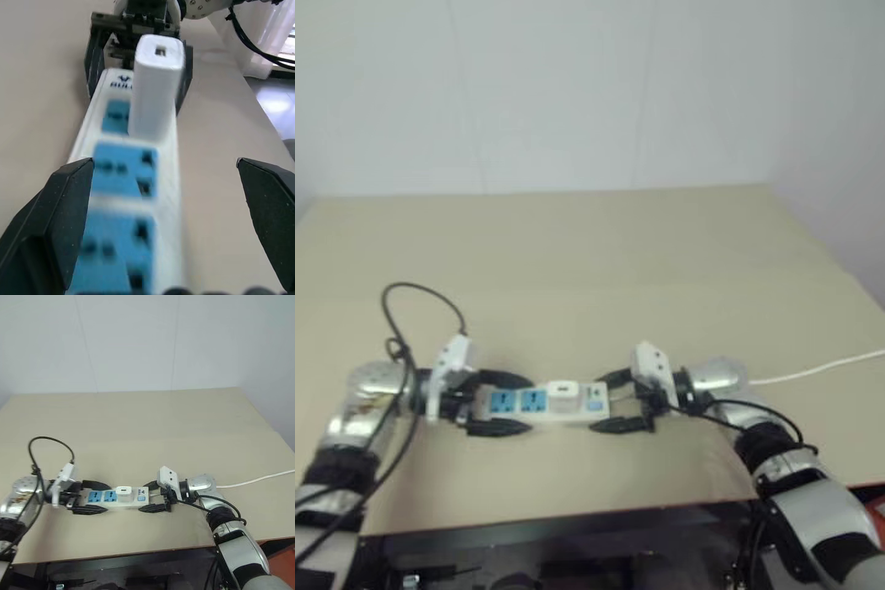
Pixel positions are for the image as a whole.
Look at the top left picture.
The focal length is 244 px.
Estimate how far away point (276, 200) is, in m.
0.07
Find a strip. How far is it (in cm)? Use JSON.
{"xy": [130, 178], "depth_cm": 12.0}
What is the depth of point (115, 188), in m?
0.12
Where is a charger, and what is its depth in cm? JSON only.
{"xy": [157, 86], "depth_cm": 11.2}
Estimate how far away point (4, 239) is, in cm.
5.9
